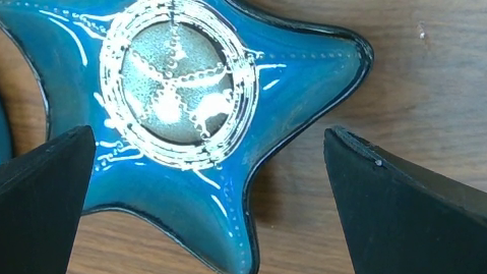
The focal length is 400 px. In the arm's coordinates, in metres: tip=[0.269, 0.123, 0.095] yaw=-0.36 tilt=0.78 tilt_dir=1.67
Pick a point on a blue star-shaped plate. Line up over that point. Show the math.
Blue star-shaped plate: at (192, 84)
Where the gripper would land: (261, 94)
Error right in the picture ≈ -0.042 m
Error up in the picture ≈ 0.003 m
Picture right, in the arm's axes = (cos(yaw), sin(yaw)) = (cos(-0.36), sin(-0.36)) = (0.936, -0.352)
Picture up, in the arm's axes = (-sin(yaw), cos(yaw)) = (0.352, 0.936)
Move = error right · picture right + error up · picture up = -0.042 · (0.936, -0.352) + 0.003 · (0.352, 0.936) = (-0.038, 0.018) m
Goal = tip + move = (0.269, 0.123) + (-0.038, 0.018) = (0.231, 0.141) m
Distance to move = √((-0.038)² + 0.018²) = 0.042 m
Lined up before the move (within 0.02 m)? 0.042 ≥ 0.02, so no
